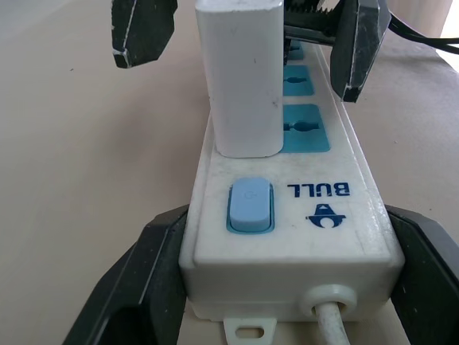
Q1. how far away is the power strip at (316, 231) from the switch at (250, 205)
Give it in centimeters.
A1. About 2 cm, straight-line.

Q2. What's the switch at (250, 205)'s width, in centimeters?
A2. Best guess: 1 cm.

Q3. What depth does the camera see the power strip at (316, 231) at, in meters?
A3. The depth is 0.08 m.

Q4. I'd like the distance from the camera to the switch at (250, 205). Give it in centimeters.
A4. Approximately 9 cm.

